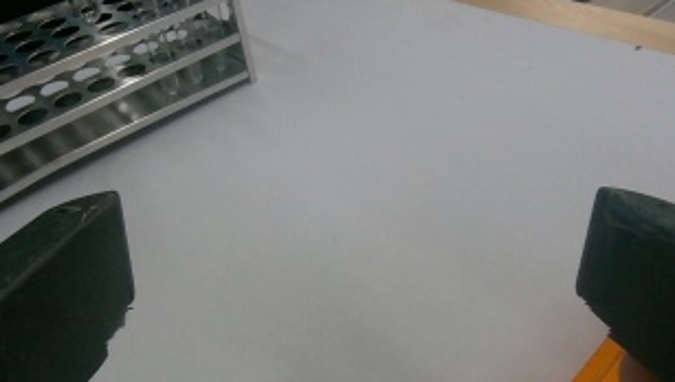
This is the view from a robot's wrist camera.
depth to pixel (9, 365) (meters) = 0.058
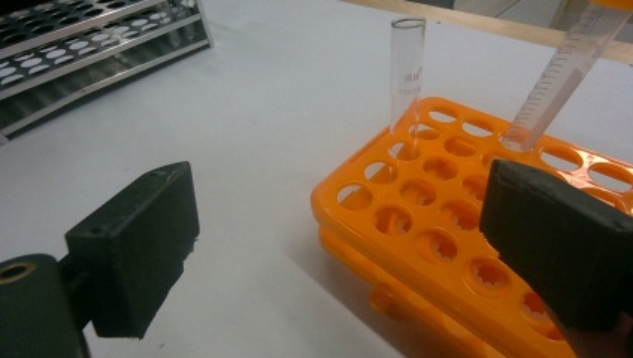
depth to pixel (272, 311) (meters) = 0.176
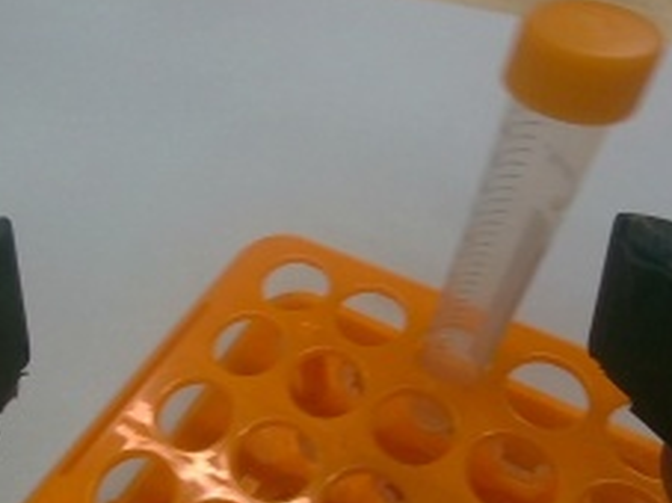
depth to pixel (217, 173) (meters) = 0.280
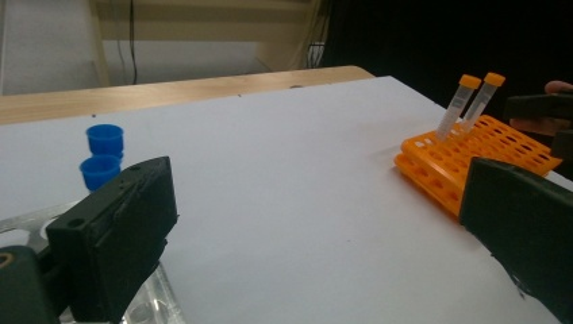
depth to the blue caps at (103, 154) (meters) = 0.143
